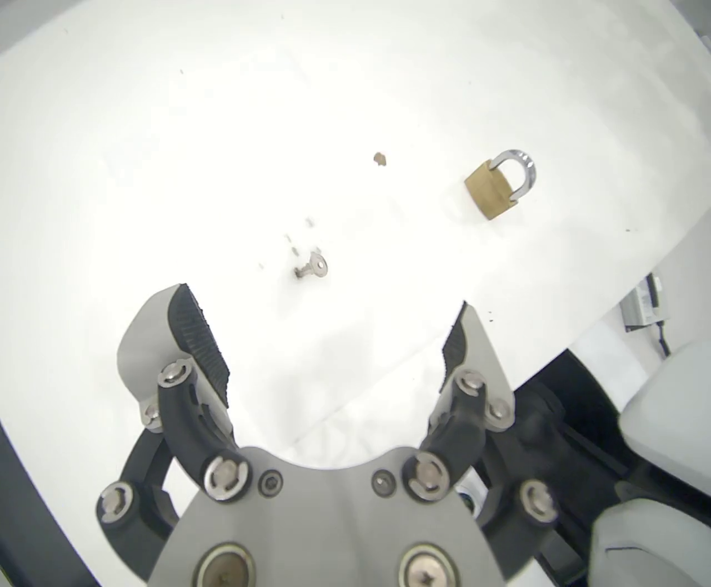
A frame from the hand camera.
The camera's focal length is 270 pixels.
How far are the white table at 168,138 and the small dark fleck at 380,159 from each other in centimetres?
about 19.5 cm
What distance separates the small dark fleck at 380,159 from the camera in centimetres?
about 24.4 cm
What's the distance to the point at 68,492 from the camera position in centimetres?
about 19.8 cm
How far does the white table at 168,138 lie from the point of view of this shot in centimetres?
about 23.2 cm
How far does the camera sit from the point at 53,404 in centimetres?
about 20.4 cm
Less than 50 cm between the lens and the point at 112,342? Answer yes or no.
yes
